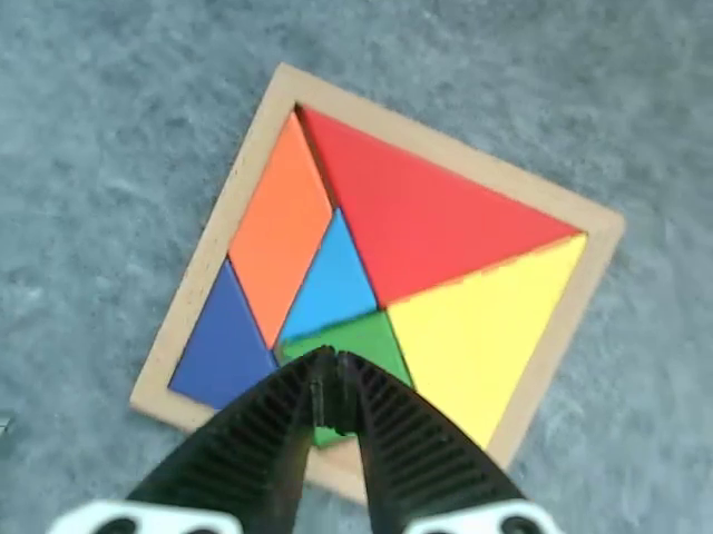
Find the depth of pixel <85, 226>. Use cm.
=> I'd estimate 16.6 centimetres.
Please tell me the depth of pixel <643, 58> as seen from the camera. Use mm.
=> The camera is 166 millimetres from pixel <643, 58>.
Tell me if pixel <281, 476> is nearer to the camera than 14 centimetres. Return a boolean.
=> True
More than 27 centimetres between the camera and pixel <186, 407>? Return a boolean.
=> False
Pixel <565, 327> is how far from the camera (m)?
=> Roughly 0.164 metres from the viewpoint.
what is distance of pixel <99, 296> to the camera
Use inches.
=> Around 6.6 inches.
